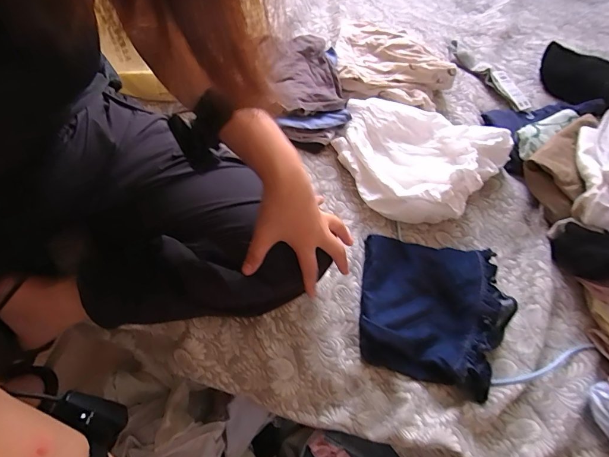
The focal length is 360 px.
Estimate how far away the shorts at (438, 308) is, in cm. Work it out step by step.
Opposite edges: (480, 250), (480, 403)
True size ≈ 21.5 cm
Apparent size = 403 - 250 = 153 px
Depth = focal length * true size / apparent size = 360 * 21.5 / 153 = 50.6 cm
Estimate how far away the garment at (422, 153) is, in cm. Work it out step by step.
Opposite edges: (332, 140), (489, 179)
True size ≈ 27.5 cm
Apparent size = sqrt((489 - 332)^2 + (179 - 140)^2) = 162 px
Depth = focal length * true size / apparent size = 360 * 27.5 / 162 = 61.1 cm
